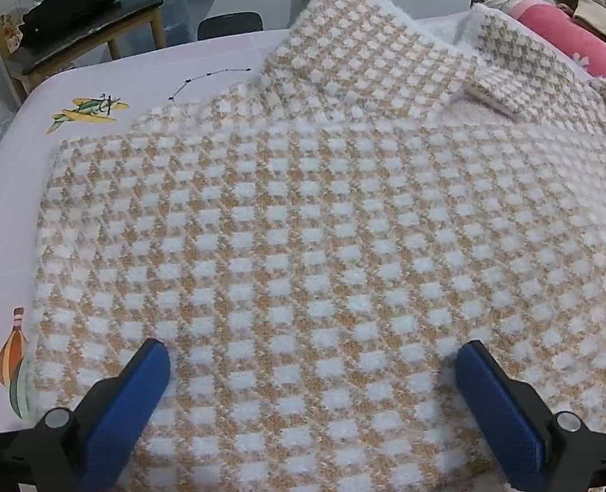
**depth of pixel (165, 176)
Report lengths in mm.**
About 137mm.

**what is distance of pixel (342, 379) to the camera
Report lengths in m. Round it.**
About 0.10m.

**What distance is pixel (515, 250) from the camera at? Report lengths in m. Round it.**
About 0.12m.

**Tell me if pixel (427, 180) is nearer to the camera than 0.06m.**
No.

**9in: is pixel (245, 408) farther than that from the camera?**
No.

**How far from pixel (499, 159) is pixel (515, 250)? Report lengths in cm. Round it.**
About 5cm.

